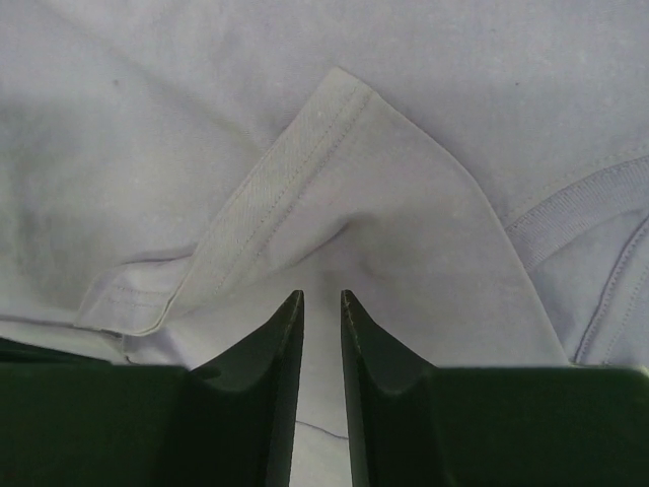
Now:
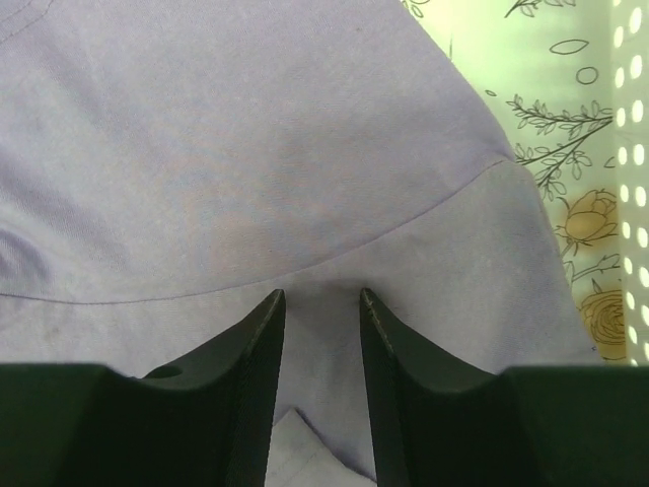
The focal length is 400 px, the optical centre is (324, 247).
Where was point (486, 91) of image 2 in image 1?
out of view
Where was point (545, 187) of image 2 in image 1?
out of view
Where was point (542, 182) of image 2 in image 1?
out of view
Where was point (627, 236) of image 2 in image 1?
out of view
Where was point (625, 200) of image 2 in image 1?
out of view
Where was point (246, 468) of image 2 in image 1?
on the gripper
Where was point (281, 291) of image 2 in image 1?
on the gripper
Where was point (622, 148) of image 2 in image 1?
out of view
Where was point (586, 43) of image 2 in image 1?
out of view
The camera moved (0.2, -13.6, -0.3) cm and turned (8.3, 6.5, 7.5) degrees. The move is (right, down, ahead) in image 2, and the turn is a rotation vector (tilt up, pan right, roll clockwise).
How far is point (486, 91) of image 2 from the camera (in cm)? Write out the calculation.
Match in image 1: out of view, so can't triangulate
Depth: about 13.6 cm
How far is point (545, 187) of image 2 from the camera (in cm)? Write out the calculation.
Match in image 1: out of view, so can't triangulate
Depth: about 13.8 cm
